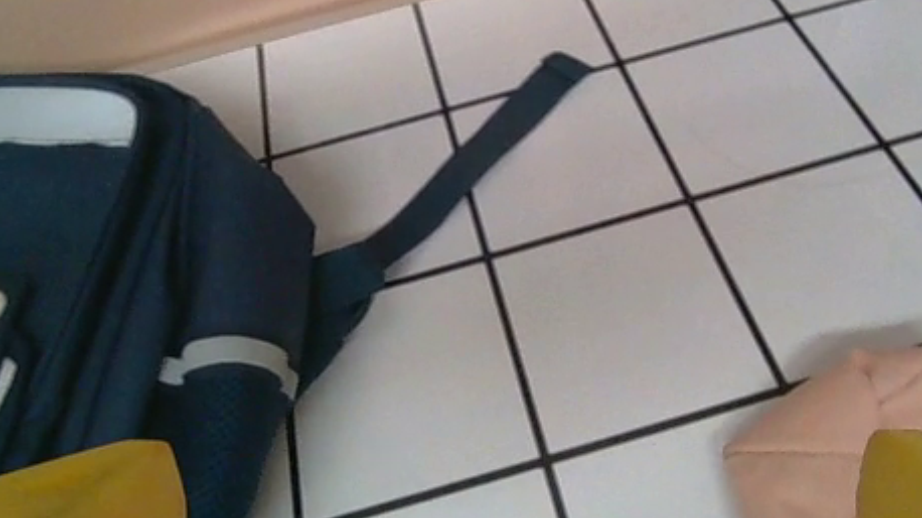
[request] If this photo were flipped vertically, which side would the large navy blue fabric backpack @ (83, 275) be on, left or right?
[reply] Left.
[request] In the camera image, if the gripper moves a little to the right, is it moving toward or away from the dark strap @ (351, 271)?
[reply] Away from.
